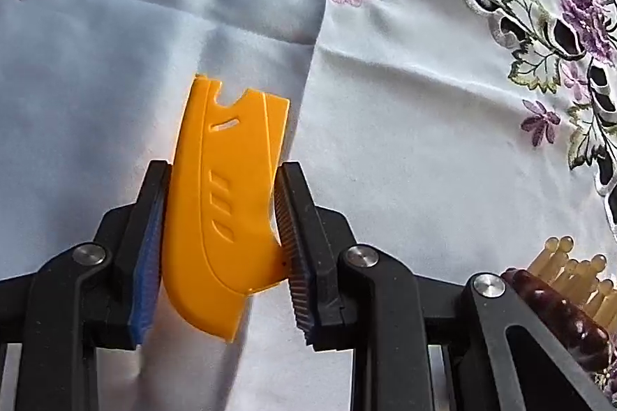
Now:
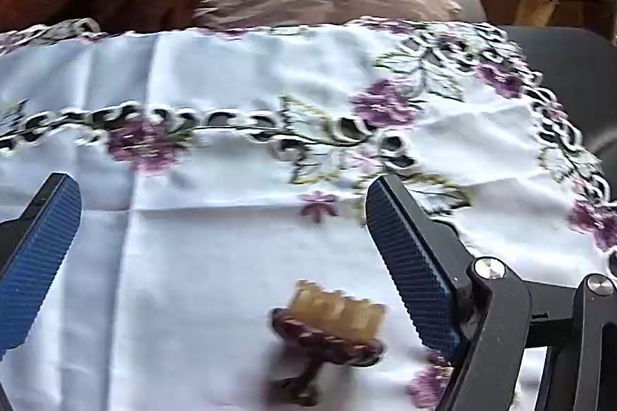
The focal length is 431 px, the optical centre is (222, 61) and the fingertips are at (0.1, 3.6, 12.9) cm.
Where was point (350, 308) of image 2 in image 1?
[612, 296]
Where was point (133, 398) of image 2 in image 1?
[269, 381]
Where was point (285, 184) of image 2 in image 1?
[503, 78]
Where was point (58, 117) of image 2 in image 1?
out of view
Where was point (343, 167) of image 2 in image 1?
[558, 81]
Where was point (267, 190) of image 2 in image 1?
[486, 78]
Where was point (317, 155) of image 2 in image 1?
[536, 54]
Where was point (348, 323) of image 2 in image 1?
[610, 317]
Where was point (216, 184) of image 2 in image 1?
[429, 47]
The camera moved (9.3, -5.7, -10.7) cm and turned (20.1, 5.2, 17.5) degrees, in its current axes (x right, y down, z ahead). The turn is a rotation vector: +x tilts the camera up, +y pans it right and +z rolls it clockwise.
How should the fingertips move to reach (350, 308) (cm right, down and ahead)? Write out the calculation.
Match in image 1: (612, 296)
Lens distortion: too large to triangulate
Estimated depth ~ 18.0 cm
Right of the camera ~ 6.3 cm
Down from the camera ~ 12.2 cm
Offset = (right, down, depth) - fingertips = (6.3, 12.2, 18.0) - (0.1, 3.6, 12.9) = (6.2, 8.6, 5.1) cm
Between the fingers? no
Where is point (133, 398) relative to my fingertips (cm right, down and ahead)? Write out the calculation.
Match in image 1: (269, 381)
Lens distortion: too large to triangulate
Estimated depth ~ 17.9 cm
Right of the camera ~ -4.9 cm
Down from the camera ~ 18.6 cm
Offset = (right, down, depth) - fingertips = (-4.9, 18.6, 17.9) - (0.1, 3.6, 12.9) = (-5.0, 15.0, 5.0) cm
Between the fingers? no
